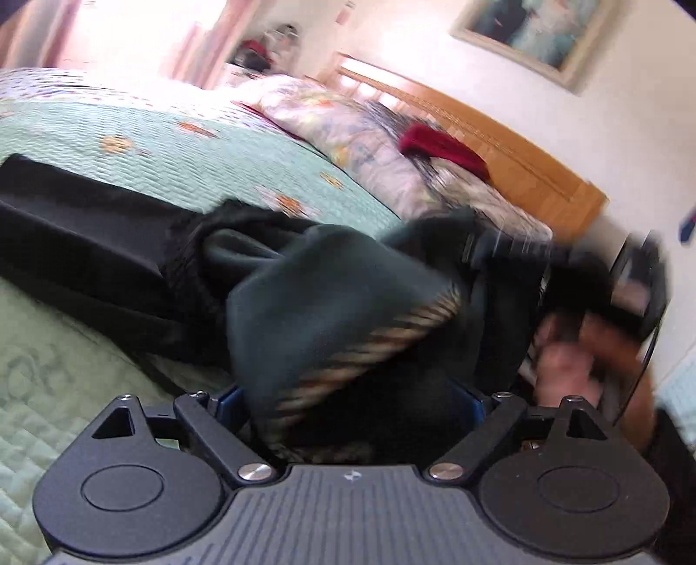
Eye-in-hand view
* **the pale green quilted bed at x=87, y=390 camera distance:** 15 centimeters
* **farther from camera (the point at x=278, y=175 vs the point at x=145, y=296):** The point at x=278, y=175
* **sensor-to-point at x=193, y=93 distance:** 111 centimeters
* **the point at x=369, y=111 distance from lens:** 104 centimeters
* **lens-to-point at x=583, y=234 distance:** 98 centimeters
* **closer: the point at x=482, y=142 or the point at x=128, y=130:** The point at x=128, y=130
